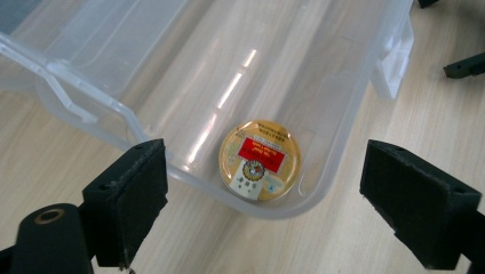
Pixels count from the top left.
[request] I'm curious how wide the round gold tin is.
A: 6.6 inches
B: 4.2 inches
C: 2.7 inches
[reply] C
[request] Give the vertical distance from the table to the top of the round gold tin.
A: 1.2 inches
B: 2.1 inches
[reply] A
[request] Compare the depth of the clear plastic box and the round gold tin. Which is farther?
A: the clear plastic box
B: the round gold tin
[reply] A
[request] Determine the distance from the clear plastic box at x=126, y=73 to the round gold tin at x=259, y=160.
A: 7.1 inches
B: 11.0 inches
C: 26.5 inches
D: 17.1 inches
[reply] A
